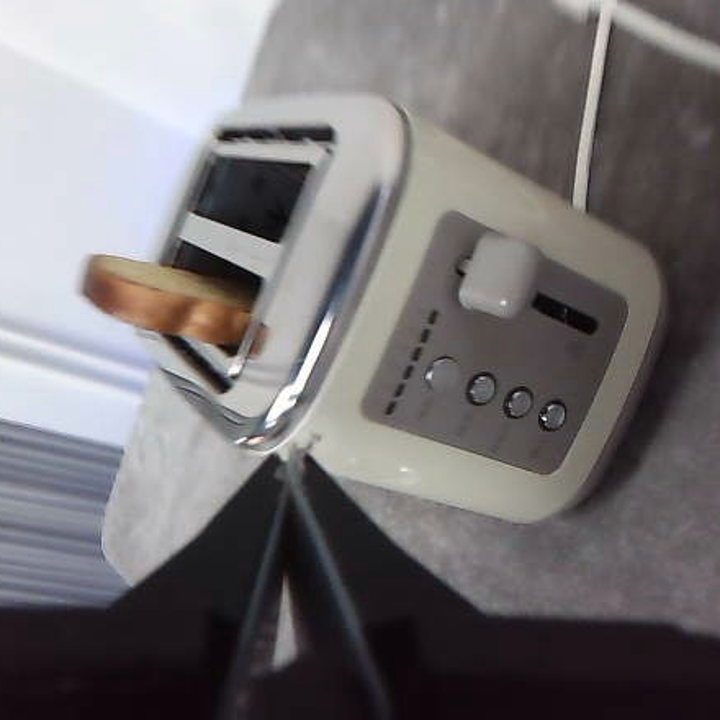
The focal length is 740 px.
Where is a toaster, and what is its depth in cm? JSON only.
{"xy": [450, 339], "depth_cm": 27.7}
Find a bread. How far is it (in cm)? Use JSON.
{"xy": [149, 295], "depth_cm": 31.5}
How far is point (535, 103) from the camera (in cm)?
47.1
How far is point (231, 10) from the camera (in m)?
1.16
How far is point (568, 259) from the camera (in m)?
0.30
